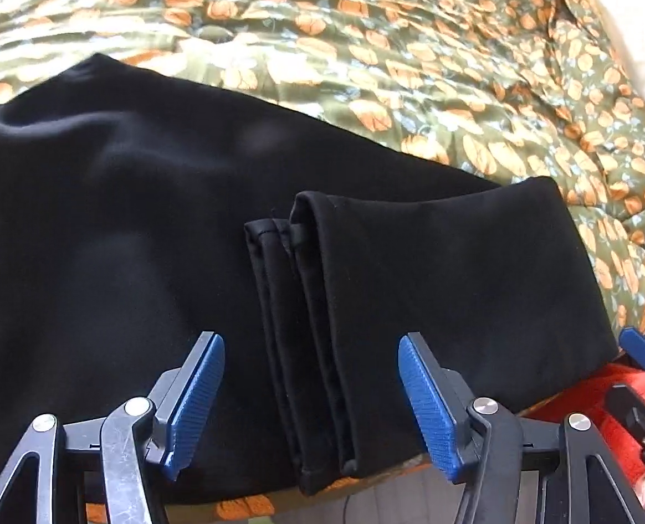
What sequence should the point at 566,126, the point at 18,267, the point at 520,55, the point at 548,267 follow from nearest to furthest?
the point at 18,267 → the point at 548,267 → the point at 566,126 → the point at 520,55

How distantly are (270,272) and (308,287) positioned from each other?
0.020 meters

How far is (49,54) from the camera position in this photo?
0.185 m

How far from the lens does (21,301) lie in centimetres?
11.7

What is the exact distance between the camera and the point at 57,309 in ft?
0.414

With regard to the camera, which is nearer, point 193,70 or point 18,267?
point 18,267

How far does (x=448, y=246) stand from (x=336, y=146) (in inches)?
3.85

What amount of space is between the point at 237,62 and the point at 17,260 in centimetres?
22.9

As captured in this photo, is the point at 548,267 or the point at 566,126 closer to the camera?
the point at 548,267

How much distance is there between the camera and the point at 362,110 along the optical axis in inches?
10.46

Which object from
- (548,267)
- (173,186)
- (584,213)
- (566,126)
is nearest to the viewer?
(173,186)

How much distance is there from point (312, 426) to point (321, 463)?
0.063ft

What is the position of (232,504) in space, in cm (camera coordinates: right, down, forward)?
(-4.3, 12.2, 13.5)

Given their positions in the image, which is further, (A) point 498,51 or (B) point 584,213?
(A) point 498,51

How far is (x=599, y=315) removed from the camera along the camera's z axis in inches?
7.88

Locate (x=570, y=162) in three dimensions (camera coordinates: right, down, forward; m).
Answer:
(0.395, -0.153, 0.420)

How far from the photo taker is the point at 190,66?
0.754 ft

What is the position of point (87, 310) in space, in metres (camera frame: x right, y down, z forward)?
(-0.111, 0.024, 0.133)

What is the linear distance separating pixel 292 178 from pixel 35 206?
0.150 meters

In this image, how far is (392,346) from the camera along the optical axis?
16.4 cm

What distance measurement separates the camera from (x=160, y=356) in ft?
0.460

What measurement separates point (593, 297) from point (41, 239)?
1.198 ft

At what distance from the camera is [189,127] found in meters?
0.181
